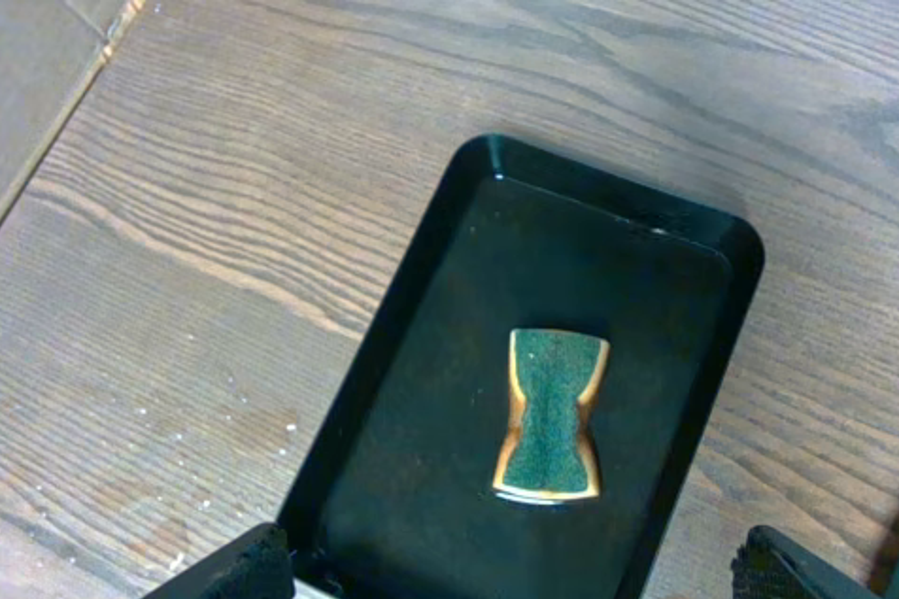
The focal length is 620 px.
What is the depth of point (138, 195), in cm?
42.5
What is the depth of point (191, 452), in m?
0.38
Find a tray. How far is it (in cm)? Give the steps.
Pixel: (552, 246)
Edges: (360, 350), (685, 473)
Size in the image = √((685 - 360)² + (473 - 350)²) = 347 px
Actual size ≈ 19.7 cm
Distance from the camera = focal length · actual size / size in the image = 620 · 19.7 / 347 = 35.2 cm
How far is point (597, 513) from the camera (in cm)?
34.5
